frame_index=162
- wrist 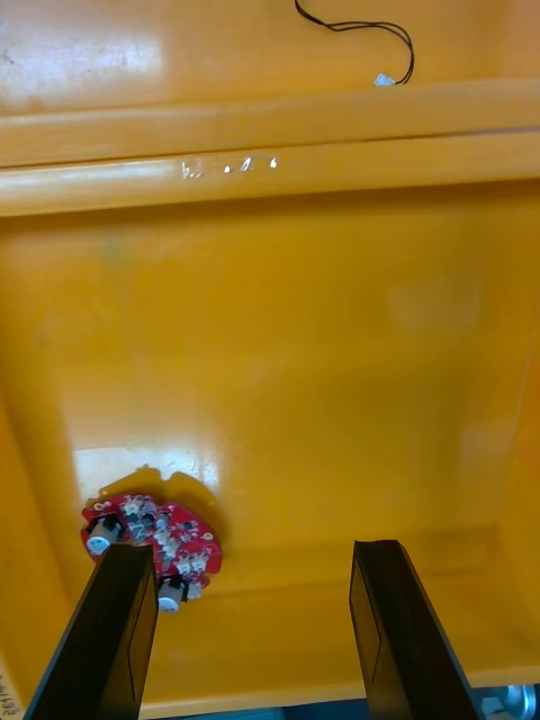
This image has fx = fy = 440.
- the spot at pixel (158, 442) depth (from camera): 26.3 cm
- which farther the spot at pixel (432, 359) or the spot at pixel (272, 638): the spot at pixel (272, 638)
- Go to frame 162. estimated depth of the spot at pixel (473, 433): 27.0 cm
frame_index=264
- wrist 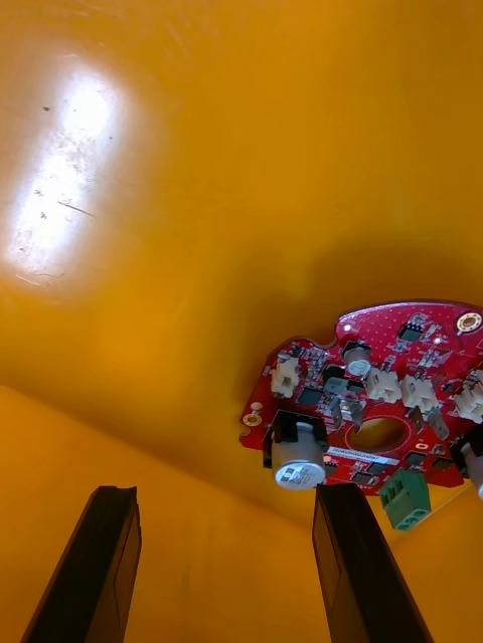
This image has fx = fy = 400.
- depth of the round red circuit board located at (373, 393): 11.1 cm
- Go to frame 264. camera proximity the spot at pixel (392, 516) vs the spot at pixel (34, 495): the spot at pixel (34, 495)
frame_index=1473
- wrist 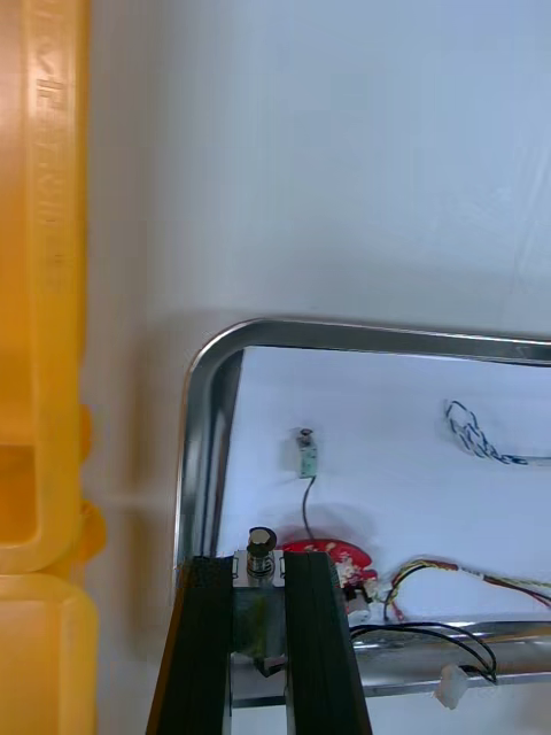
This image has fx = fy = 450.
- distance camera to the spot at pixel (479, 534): 30.5 cm
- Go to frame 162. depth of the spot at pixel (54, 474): 27.0 cm
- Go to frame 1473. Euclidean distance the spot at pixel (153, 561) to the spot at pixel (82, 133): 23.7 cm
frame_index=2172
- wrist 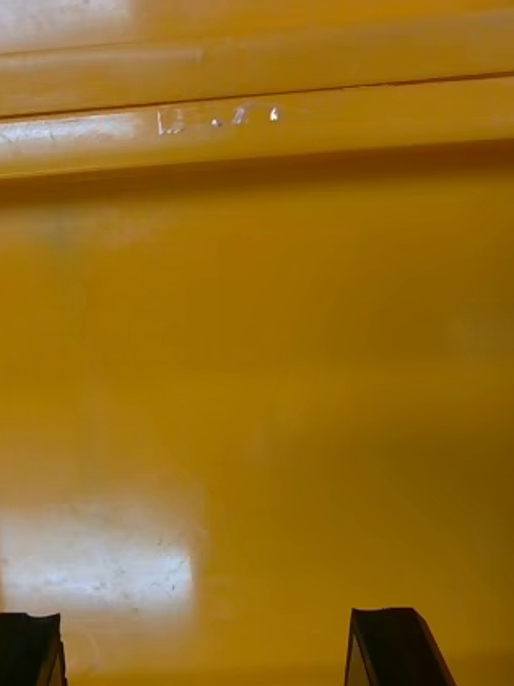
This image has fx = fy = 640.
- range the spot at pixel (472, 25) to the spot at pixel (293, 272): 10.5 cm
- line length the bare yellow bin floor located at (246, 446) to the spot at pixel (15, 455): 9.6 cm
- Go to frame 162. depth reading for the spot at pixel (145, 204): 14.9 cm
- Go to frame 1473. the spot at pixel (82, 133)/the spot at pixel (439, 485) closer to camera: the spot at pixel (82, 133)
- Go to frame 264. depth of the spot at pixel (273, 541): 15.2 cm
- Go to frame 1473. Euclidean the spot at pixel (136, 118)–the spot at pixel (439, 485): 26.4 cm
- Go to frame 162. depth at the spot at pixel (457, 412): 26.3 cm
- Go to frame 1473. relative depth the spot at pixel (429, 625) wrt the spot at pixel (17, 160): 14.1 cm
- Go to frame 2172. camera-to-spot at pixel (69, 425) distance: 25.8 cm
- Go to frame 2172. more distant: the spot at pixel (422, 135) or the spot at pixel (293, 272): the spot at pixel (293, 272)
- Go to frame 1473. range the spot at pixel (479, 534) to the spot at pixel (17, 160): 34.5 cm
